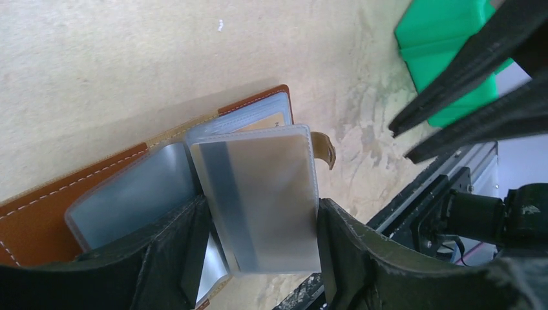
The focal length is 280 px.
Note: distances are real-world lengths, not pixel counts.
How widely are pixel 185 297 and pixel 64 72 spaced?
109 mm

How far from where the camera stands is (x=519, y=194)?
1.135 ft

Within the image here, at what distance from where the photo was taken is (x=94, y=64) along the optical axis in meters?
0.13

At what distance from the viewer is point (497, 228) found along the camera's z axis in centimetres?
34.5

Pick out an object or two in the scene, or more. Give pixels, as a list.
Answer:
- frosted clear sleeve (259, 194)

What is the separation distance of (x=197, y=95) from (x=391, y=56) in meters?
0.23

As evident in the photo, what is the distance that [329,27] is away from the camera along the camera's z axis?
23.1cm

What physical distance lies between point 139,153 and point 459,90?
152mm

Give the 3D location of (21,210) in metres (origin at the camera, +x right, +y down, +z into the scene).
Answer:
(-0.099, 0.021, 0.107)

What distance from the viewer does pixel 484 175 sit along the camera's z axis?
54.1 cm

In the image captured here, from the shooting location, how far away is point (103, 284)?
0.05 metres

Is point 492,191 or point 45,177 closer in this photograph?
point 45,177

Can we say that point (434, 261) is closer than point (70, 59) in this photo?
Yes

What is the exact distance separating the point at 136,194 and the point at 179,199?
0.02 meters

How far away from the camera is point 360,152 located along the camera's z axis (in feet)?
0.90

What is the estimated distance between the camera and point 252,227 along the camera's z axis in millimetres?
144

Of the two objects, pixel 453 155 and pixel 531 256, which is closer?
pixel 531 256

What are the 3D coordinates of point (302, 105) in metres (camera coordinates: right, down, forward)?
(0.020, -0.040, 0.218)
